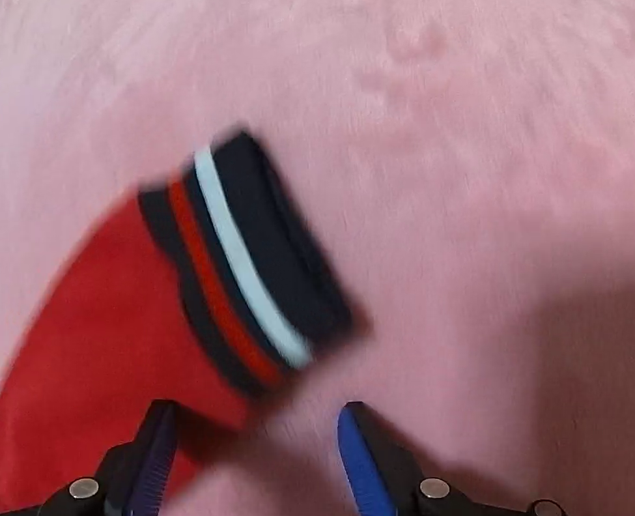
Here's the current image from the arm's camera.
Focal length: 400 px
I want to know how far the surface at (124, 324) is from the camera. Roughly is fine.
12 centimetres or so.
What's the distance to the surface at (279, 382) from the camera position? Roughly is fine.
Maybe 10 centimetres.
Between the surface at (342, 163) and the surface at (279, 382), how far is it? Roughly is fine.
It's about 6 centimetres.
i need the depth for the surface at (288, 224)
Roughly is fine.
11 centimetres from the camera.
